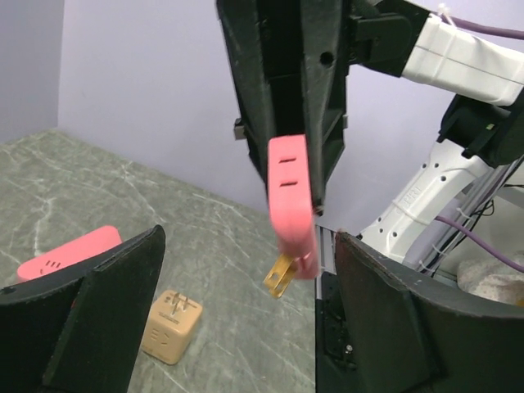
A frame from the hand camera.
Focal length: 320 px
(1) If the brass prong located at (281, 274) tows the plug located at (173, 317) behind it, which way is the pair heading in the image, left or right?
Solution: right
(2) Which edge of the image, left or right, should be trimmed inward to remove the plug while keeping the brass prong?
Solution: left
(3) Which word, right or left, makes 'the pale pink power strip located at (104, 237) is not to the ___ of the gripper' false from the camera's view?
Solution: left
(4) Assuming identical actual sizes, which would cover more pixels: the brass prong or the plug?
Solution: the brass prong
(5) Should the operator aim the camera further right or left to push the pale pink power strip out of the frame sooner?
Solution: right
